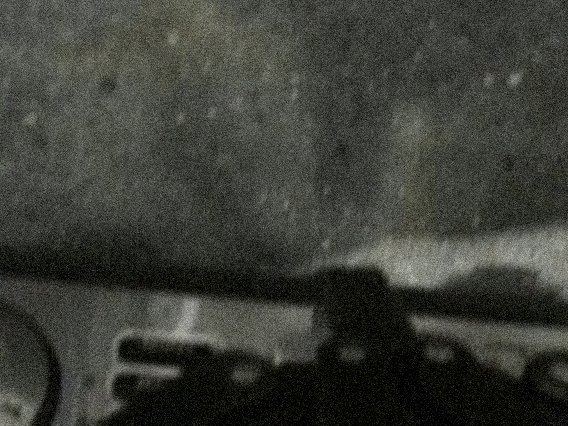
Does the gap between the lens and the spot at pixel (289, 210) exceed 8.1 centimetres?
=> Yep
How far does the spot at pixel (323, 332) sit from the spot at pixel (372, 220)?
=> 6 centimetres
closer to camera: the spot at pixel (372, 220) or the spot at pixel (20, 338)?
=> The spot at pixel (20, 338)
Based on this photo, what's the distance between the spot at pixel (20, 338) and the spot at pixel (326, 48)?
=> 9 centimetres
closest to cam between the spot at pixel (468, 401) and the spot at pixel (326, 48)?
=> The spot at pixel (468, 401)
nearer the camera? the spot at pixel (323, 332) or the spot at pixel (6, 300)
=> The spot at pixel (323, 332)
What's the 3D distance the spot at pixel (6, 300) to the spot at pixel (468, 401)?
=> 12 centimetres
